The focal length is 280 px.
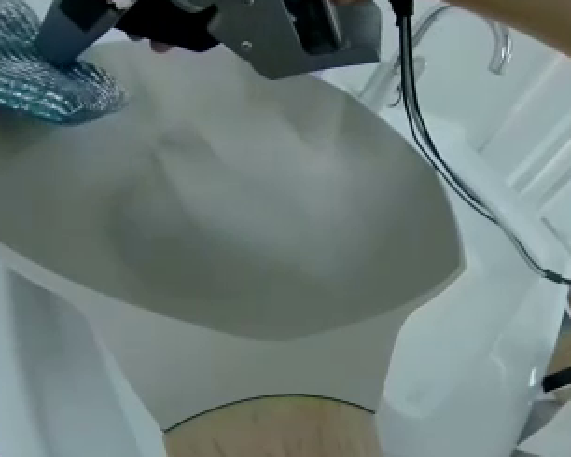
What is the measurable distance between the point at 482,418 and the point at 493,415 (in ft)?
0.073

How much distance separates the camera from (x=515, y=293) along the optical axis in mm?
406

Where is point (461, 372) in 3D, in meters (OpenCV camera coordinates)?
(0.224, 0.164, 0.285)

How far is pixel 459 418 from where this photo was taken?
0.245m

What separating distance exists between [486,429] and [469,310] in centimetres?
16.7

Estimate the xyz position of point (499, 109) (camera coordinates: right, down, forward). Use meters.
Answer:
(0.614, -0.390, 0.744)

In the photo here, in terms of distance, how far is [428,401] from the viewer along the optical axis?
0.830ft

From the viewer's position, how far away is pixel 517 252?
48.9cm

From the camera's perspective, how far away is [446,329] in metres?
0.323

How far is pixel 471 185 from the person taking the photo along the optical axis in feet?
1.977

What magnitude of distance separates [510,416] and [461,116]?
749 mm

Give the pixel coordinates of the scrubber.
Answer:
[8, 58]

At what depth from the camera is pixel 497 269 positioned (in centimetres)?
43.4

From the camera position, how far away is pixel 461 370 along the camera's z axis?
287 mm
